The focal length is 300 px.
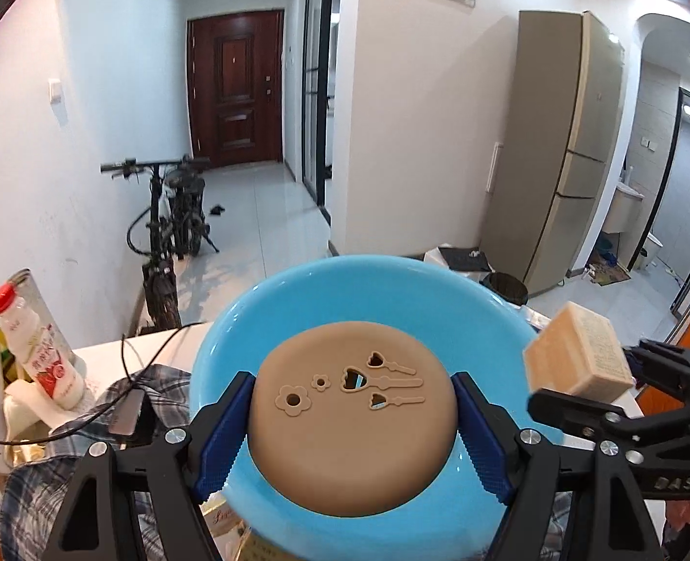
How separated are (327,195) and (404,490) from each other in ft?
8.86

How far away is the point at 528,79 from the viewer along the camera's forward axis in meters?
1.11

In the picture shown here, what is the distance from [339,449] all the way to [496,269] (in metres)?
1.95

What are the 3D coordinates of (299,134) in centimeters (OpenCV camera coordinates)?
(-47.9, -153.3, 285.0)

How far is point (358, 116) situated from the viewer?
1236mm

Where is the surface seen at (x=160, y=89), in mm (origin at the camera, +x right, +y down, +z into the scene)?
(-1581, -1652, 1804)

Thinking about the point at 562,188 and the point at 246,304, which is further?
the point at 562,188

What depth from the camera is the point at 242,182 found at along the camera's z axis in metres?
3.16

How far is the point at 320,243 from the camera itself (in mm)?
2079

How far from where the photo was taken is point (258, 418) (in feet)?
0.30

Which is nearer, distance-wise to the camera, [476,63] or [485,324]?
[485,324]

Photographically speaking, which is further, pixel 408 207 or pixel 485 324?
pixel 408 207

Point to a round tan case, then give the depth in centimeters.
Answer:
(353, 419), 9.1 centimeters

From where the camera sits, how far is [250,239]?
6.921 feet

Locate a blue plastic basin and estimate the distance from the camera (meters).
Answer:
[266, 307], 0.281 meters

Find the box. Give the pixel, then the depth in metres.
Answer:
(577, 351), 0.110 metres

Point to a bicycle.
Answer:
[168, 220]

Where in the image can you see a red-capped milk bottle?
[37, 351]

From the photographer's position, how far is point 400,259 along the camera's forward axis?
1.099ft

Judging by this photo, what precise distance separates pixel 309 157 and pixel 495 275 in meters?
1.99

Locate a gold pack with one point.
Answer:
[266,560]

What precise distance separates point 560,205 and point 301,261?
156.9cm

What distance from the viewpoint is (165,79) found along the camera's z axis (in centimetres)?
189.1
